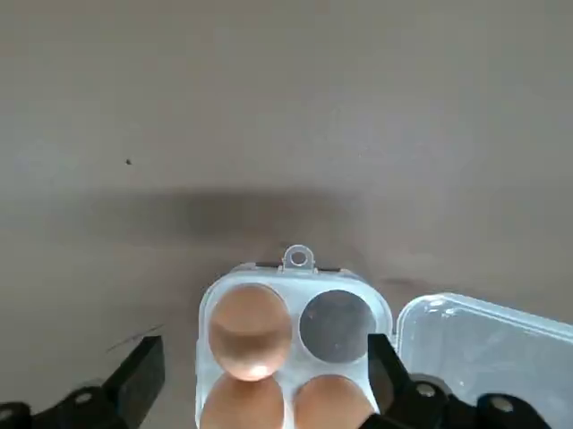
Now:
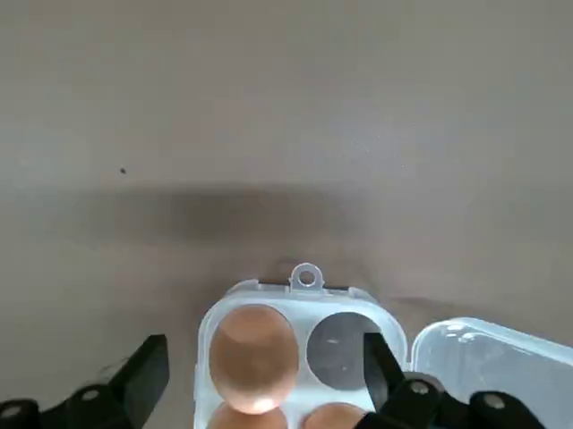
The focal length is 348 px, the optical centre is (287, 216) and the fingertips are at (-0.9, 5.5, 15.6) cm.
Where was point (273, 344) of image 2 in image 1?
[268, 320]
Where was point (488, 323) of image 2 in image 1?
[469, 298]
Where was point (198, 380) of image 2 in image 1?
[199, 354]
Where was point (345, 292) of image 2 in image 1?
[335, 272]
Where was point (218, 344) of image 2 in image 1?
[217, 321]
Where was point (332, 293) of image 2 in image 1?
[323, 273]
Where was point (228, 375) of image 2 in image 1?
[227, 348]
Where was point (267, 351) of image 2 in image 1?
[262, 326]
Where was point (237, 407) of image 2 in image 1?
[235, 375]
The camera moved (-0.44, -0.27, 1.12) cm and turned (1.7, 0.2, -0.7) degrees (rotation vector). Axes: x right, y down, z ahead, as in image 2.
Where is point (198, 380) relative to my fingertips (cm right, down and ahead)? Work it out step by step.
Same point in image 1: (199, 354)
Lens distortion: small
Corrected for the turn = (199, 354) rotated by (-1.7, -0.2, 0.7) degrees = (195, 365)
Shift in y = 365 - 380 = -15 px
Pixels from centre = 365 - 216 = 149 px
Depth = (focal length * move down - pixels from centre * move ahead) / shift = (348 * (-0.27) - 149 * 1.12) / (-15) = (-93.96 - 166.88) / (-15) = -260.84 / (-15) = 17.4 cm
Right of the camera = (x - centre x) * depth / focal length = (198 - 287) * 17.4 / 348 = -4.5 cm
Down from the camera = (y - centre y) * depth / focal length = (380 - 216) * 17.4 / 348 = 8.2 cm
From the fingertips = (right, down, depth) - fingertips = (-4.5, 8.2, 17.4) - (-0.9, 5.5, 15.6) = (-3.6, 2.7, 1.8) cm
Is that point where the fingertips would close? no
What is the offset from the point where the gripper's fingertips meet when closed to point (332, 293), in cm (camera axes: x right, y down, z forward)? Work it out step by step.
Same point in image 1: (323, 273)
Lens distortion: small
Corrected for the turn = (323, 273) rotated by (-1.7, -0.2, 0.7) degrees = (321, 284)
Shift in x = 321 - 332 = -11 px
Pixels from centre = 321 - 287 = 34 px
Depth = (focal length * move right - pixels from centre * move ahead) / shift = (348 * (-0.44) - 34 * 1.12) / (-11) = (-153.12 - 38.08) / (-11) = -191.2 / (-11) = 17.4 cm
Right of the camera = (x - centre x) * depth / focal length = (332 - 287) * 17.4 / 348 = 2.2 cm
Down from the camera = (y - centre y) * depth / focal length = (293 - 216) * 17.4 / 348 = 3.9 cm
From the fingertips = (right, down, depth) - fingertips = (2.2, 3.9, 17.4) - (-0.9, 5.5, 15.6) = (3.1, -1.6, 1.8) cm
Is that point where the fingertips would close? no
